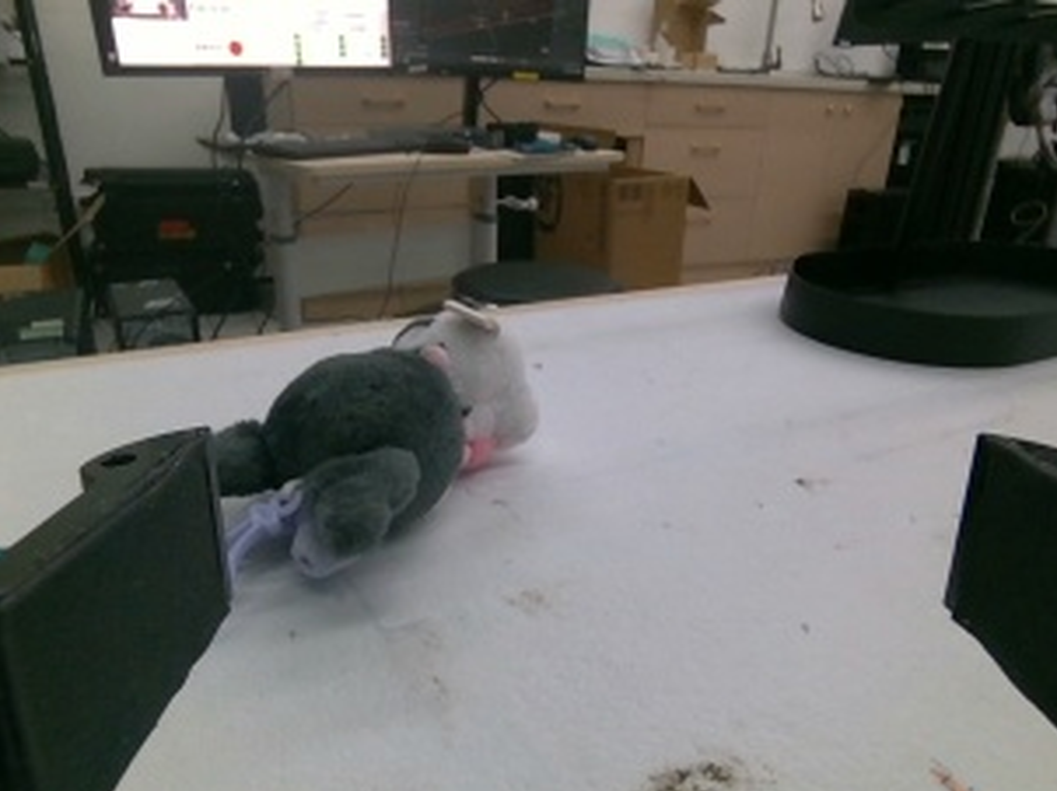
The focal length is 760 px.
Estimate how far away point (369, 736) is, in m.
0.172
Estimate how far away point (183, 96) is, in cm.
267.0
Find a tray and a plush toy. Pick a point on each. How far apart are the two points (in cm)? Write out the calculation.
Tray: pixel (883, 306), depth ≈ 41.7 cm
Plush toy: pixel (393, 414), depth ≈ 22.4 cm
Offset in the image plane ≈ 24.7 cm
Depth offset = 41.7 − 22.4 = 19.3 cm
Total distance = √(offset in the image plane² + depth offset²) = √(24.7² + 19.3²) = 31.3 cm
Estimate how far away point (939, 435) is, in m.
0.332
